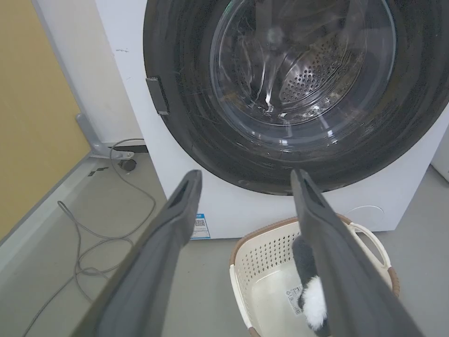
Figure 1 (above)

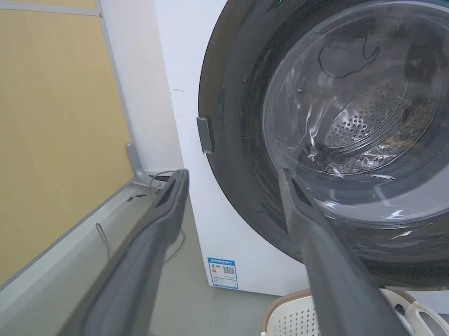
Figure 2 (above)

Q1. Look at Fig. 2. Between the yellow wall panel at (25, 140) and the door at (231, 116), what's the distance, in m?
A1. Approx. 0.672 m.

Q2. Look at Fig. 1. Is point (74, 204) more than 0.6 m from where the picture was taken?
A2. Yep.

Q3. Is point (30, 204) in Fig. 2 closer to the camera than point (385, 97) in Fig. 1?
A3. Nope.

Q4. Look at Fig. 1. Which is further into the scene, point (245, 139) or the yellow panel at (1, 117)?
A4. The yellow panel at (1, 117).

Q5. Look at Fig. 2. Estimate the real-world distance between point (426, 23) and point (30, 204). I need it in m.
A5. Approx. 1.004 m.

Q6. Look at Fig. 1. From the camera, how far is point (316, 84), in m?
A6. Approx. 0.423 m.

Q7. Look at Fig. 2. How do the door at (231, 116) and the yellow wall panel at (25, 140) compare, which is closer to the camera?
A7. The door.

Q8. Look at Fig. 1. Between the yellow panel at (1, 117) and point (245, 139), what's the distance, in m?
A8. Approx. 0.774 m.

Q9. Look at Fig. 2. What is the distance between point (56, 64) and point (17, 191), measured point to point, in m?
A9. Approx. 0.411 m.

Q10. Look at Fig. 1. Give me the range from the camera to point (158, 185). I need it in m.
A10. Approx. 0.963 m.

